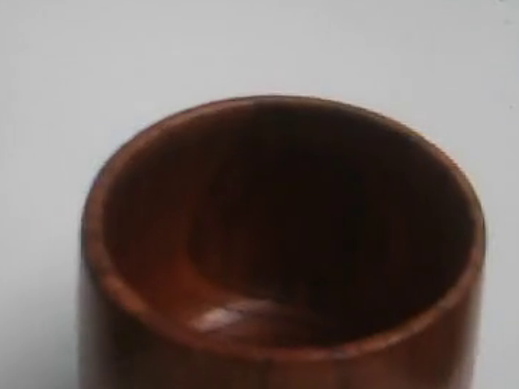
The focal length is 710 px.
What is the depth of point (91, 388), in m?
0.117
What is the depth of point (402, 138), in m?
0.136
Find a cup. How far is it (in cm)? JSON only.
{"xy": [281, 276], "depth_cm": 16.9}
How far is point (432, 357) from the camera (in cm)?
10.3
